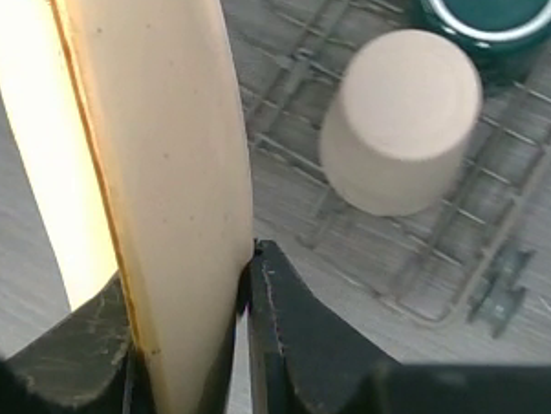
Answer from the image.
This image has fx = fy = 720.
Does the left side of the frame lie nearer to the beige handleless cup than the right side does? no
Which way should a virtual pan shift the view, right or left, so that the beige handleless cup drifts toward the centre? right
